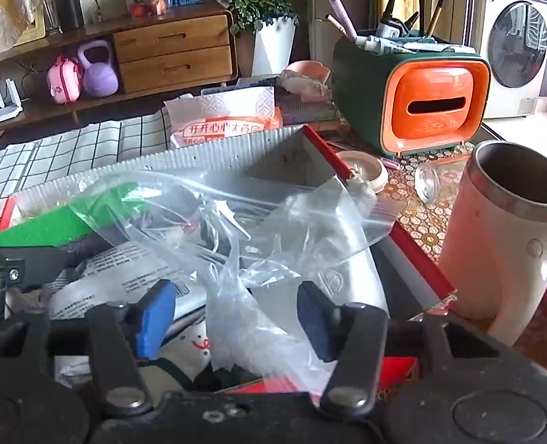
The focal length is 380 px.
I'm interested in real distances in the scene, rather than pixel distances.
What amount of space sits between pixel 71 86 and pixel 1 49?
0.483 m

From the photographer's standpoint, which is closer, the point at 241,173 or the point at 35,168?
the point at 241,173

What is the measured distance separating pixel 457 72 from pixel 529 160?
0.203m

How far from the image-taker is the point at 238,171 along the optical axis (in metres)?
0.321

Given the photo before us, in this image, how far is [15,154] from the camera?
51.0 cm

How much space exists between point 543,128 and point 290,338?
2.143m

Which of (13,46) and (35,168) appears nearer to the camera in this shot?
(35,168)

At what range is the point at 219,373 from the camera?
161mm

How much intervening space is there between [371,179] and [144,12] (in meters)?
1.449

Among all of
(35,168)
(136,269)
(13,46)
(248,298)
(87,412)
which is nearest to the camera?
(87,412)

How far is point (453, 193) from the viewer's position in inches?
15.47

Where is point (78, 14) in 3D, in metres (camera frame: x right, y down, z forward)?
(-0.889, -0.959, 1.381)

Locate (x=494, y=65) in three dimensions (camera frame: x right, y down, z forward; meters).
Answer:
(1.053, -0.702, 1.426)

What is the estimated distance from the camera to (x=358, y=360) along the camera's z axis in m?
0.076

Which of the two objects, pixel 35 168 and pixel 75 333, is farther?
pixel 35 168

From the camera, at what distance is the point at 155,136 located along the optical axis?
0.519 metres

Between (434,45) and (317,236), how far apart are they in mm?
334

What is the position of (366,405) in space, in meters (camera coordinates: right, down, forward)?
(0.017, 0.033, 0.060)

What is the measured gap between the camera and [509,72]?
1.479m

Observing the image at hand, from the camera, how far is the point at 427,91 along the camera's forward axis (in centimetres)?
39.2

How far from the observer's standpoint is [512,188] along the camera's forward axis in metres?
0.254

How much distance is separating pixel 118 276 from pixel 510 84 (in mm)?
1976

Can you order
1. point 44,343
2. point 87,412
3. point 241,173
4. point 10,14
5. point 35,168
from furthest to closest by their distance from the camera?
point 10,14 → point 35,168 → point 241,173 → point 44,343 → point 87,412
